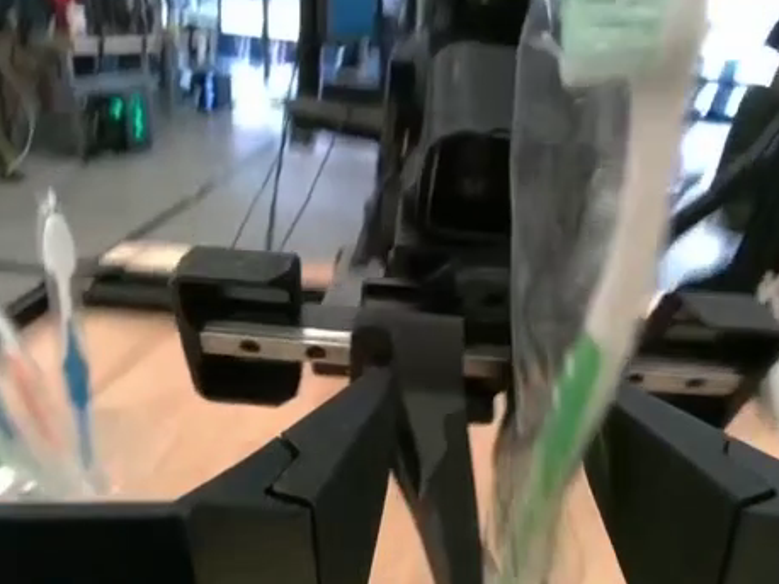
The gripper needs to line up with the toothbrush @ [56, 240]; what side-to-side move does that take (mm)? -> Left 214 millimeters.
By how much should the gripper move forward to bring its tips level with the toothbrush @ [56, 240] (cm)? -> Approx. 19.2 centimeters.
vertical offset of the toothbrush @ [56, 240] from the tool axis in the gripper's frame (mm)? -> Down 21 millimeters.
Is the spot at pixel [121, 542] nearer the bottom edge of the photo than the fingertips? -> Yes.
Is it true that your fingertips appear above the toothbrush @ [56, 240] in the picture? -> No.
